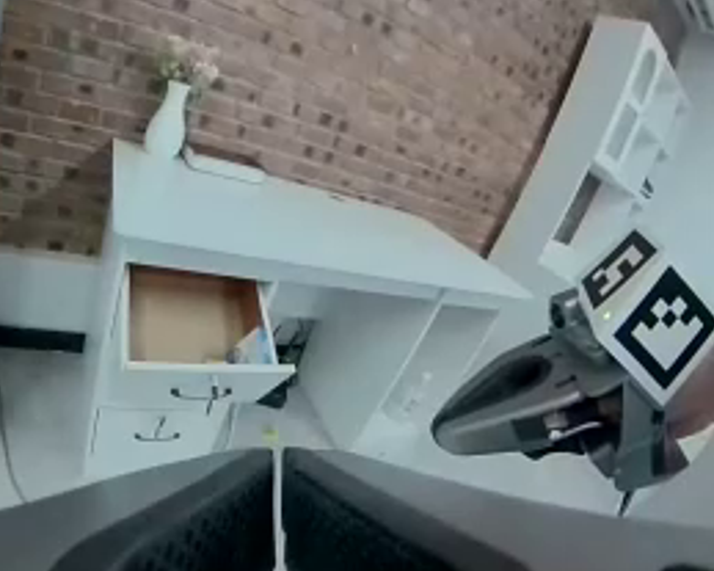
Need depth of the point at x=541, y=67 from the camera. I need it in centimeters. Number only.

197.4

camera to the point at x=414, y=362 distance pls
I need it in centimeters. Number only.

171.2

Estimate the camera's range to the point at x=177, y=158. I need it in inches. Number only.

45.5

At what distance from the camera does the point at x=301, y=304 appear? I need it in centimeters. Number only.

168.3

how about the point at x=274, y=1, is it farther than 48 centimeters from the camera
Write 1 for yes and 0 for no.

1

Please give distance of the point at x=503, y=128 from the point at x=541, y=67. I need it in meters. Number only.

0.401

